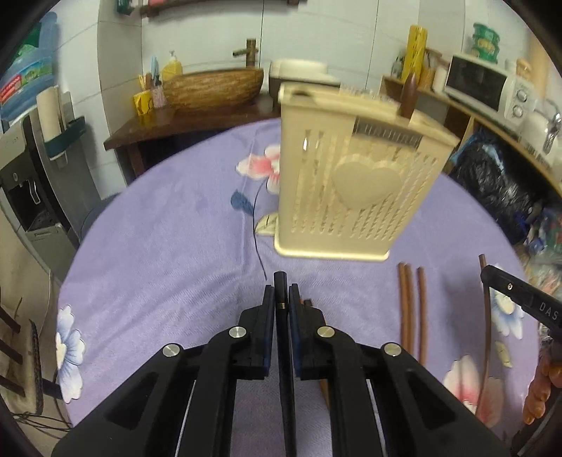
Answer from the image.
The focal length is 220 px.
The offset in depth of the purple floral cloth at [169, 239] relative to the black chopstick at [280, 285] is 10.1cm.
A straight line from the purple floral cloth at [169, 239] to the cream perforated utensil holder at [351, 183] would be 20.0cm long.
The camera depth at the cream perforated utensil holder at [351, 183] is 15.2cm.
